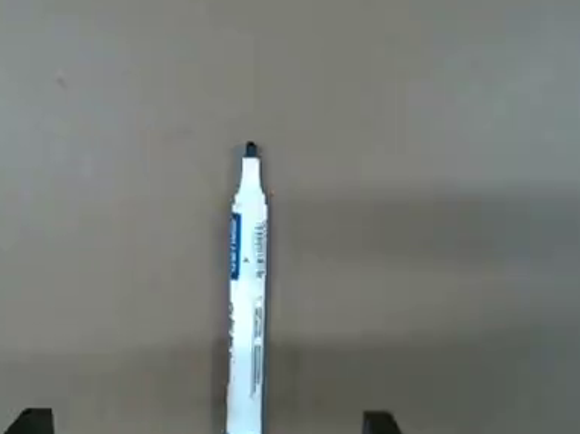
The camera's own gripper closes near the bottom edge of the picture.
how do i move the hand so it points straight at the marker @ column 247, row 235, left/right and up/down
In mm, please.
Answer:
right 9mm, up 38mm
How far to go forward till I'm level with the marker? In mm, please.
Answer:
102mm
